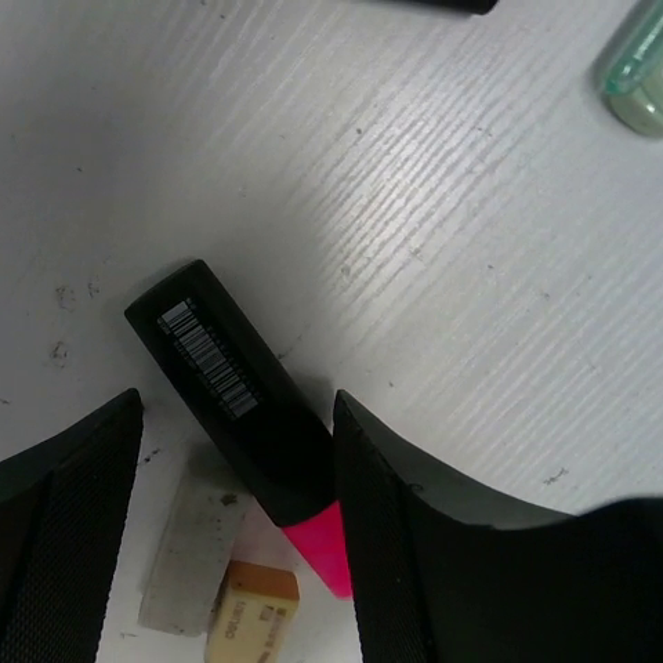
Right now, the beige eraser at x=253, y=616 is 6.8 cm from the gripper tips.
From the viewpoint of this photo, the pink-capped highlighter at x=231, y=379 is 13.7 cm away.
